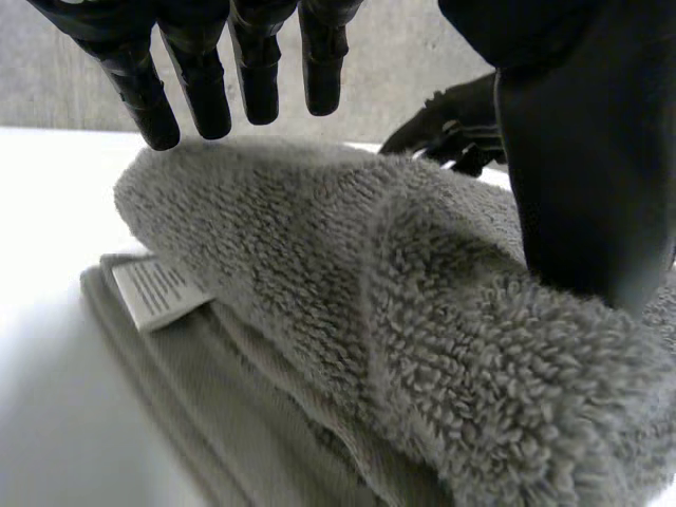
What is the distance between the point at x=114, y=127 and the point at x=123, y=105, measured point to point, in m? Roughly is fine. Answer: 0.03 meters
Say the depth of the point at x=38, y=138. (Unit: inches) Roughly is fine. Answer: 19 inches
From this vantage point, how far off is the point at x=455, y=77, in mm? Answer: 931 millimeters
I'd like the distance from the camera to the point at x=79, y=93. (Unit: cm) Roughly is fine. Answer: 55 centimeters
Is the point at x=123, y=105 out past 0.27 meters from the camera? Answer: yes
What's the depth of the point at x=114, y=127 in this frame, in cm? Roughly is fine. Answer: 59 centimeters
